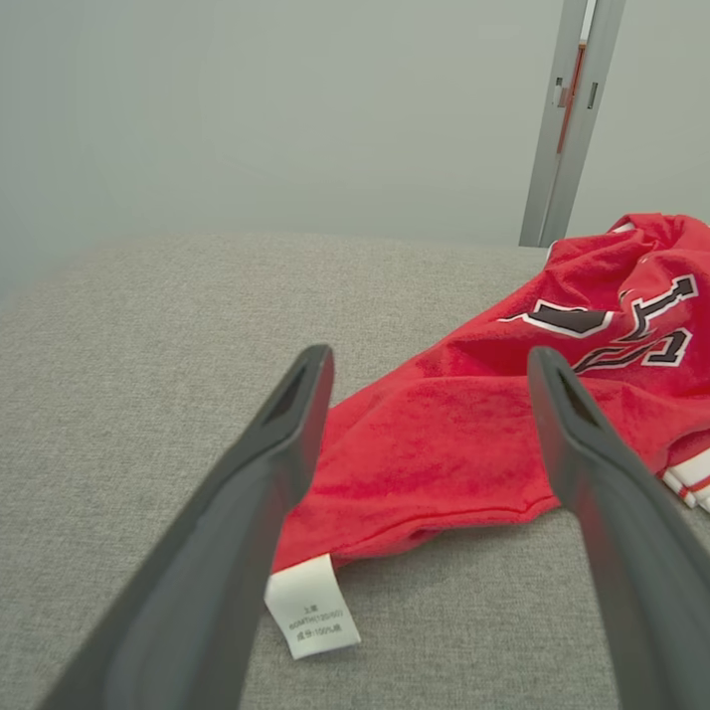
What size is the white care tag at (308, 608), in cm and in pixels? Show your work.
Actual size ~ 3.3 cm
Edge pixels: (292, 567), (325, 651)
Size in the image = sqrt((325 - 292)**2 + (651 - 567)**2) = 90 px
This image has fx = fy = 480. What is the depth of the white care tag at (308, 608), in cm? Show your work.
Distance = focal length * actual size / size in the image = 480 * 3.3 / 90 = 17.6 cm
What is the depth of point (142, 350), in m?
0.306
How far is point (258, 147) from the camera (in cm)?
73.5
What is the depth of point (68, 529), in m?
0.205
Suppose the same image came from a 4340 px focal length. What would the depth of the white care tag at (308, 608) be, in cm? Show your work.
Distance = focal length * actual size / size in the image = 4340 * 3.3 / 90 = 159.1 cm
